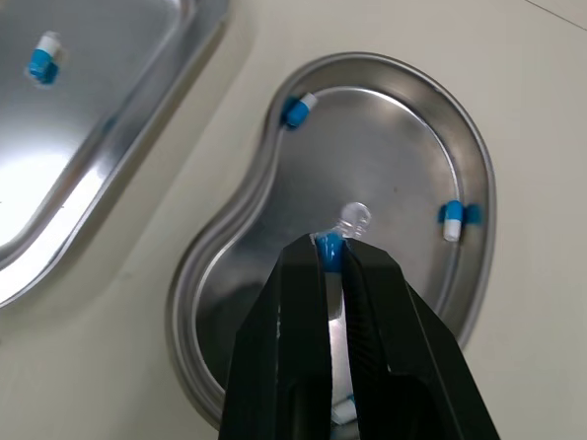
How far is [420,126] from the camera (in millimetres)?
215

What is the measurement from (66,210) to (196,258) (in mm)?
53

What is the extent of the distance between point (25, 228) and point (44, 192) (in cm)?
2.0

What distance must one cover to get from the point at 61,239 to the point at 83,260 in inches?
0.71

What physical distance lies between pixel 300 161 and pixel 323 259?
10.2 cm

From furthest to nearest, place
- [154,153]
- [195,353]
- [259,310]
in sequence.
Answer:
1. [154,153]
2. [195,353]
3. [259,310]

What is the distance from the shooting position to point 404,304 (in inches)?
2.74

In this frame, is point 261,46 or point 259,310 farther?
point 261,46

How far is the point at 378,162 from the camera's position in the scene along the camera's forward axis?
0.206 metres

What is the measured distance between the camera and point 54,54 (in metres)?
0.184

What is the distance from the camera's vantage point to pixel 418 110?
8.47 inches

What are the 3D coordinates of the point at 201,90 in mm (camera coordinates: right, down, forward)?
(-46, -64, 193)

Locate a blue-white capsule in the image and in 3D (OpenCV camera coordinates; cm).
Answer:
(329, 247), at (0.9, 0.7, 9.9)

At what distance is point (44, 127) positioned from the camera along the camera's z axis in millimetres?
174

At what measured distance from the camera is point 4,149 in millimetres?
168

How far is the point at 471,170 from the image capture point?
0.200 m

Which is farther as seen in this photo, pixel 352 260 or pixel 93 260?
pixel 93 260

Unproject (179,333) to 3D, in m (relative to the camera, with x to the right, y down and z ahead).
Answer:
(-0.043, 0.042, 0.144)
